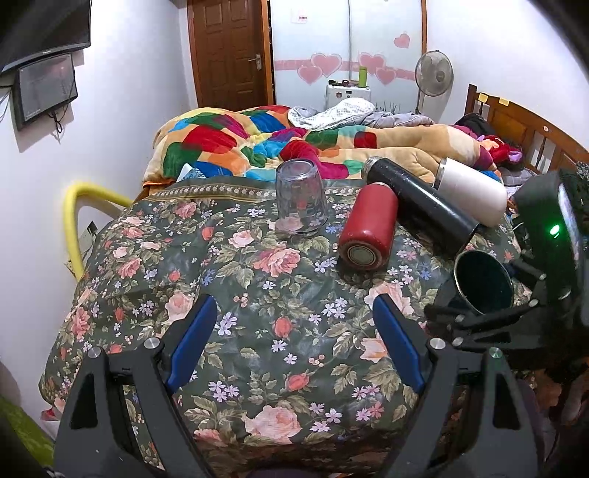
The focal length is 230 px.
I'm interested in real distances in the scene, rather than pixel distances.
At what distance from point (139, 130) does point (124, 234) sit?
57.15 inches

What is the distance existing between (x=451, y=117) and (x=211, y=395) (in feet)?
7.300

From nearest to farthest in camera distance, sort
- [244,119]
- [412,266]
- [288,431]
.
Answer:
[288,431]
[412,266]
[244,119]

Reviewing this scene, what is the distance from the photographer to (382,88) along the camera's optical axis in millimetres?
1700

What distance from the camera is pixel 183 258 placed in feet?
1.016

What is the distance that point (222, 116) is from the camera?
748 mm

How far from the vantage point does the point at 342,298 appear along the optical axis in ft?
0.768

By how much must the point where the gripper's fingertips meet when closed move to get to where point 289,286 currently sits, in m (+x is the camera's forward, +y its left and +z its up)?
(0.120, 0.007, -0.020)

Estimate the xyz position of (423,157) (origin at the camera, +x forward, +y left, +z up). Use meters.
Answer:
(0.597, -0.400, 0.248)

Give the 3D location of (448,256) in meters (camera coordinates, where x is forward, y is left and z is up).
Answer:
(0.258, -0.209, -0.026)

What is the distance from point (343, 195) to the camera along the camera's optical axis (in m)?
0.364

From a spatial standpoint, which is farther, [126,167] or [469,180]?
[126,167]

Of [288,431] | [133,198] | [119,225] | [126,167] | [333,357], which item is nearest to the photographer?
[288,431]

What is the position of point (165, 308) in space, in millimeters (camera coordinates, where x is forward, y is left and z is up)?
(266, 180, -99)

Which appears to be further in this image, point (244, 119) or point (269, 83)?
point (269, 83)

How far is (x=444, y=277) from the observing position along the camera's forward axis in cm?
23.8

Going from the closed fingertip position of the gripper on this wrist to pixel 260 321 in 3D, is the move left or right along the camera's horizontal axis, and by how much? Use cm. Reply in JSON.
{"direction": "left", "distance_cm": 3.6}

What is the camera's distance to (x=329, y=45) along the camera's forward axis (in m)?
1.444

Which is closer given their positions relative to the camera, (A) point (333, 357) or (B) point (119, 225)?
(A) point (333, 357)

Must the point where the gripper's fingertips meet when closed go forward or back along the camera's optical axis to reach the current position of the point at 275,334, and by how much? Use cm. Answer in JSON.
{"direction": "forward", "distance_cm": 8.0}

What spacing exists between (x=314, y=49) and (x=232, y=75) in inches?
41.36

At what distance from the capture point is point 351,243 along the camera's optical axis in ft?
0.756

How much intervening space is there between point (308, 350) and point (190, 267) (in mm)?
205

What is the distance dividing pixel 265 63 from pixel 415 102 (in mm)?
1486

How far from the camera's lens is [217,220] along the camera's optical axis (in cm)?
34.7

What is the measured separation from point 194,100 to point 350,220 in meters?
2.811

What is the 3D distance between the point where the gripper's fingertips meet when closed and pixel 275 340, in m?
0.102
